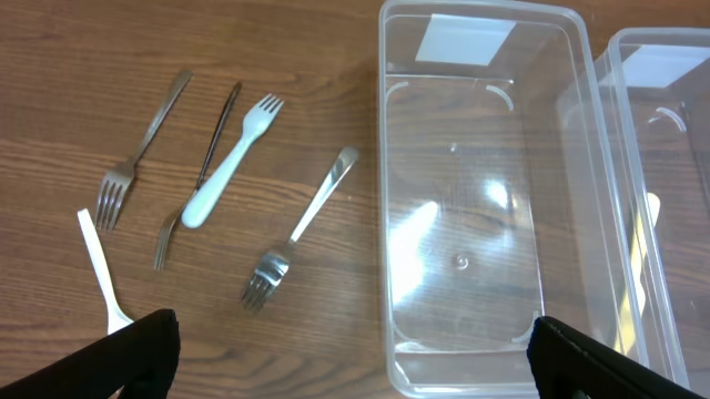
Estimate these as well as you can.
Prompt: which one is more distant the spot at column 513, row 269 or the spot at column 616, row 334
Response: the spot at column 513, row 269

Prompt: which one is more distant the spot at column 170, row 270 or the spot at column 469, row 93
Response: the spot at column 469, row 93

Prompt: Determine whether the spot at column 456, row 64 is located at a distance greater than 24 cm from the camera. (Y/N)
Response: Y

